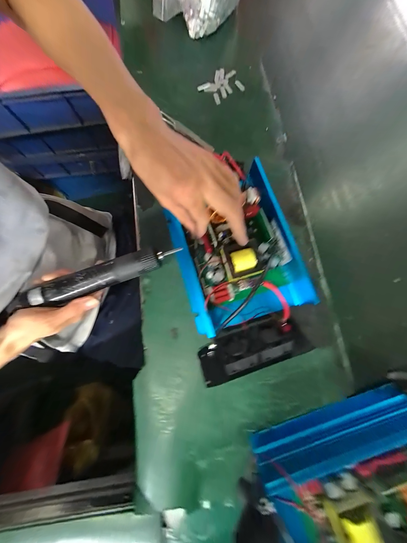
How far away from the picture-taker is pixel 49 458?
0.627 metres

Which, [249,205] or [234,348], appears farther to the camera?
[249,205]

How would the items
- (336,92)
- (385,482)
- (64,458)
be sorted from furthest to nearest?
1. (336,92)
2. (64,458)
3. (385,482)

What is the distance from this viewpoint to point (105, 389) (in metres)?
0.858

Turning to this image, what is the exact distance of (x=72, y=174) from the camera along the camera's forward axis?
83.8 centimetres

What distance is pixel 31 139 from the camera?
25.48 inches

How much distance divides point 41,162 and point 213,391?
1.029m

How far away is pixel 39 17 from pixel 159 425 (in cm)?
47.7

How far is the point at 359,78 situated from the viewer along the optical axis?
2.461 ft

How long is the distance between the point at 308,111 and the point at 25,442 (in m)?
1.927

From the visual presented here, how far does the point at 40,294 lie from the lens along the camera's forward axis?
0.786 ft

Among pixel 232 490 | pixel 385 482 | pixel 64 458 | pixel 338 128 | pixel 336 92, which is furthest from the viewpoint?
pixel 338 128

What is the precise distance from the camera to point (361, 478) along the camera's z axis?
191 millimetres

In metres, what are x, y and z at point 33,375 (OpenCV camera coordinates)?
(-0.750, 0.459, 0.788)

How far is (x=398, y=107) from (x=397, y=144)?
0.460 feet

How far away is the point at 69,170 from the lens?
0.808 meters

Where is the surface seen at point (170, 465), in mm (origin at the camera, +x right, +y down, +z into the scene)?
(-41, 245, 225)

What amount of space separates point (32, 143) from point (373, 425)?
115.7 cm

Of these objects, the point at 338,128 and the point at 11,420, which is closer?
the point at 11,420

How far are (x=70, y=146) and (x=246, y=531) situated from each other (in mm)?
1071

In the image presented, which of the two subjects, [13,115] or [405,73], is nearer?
[13,115]

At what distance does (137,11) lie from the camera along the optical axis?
0.396 meters

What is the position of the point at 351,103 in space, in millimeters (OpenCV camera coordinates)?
(684, -773, 825)
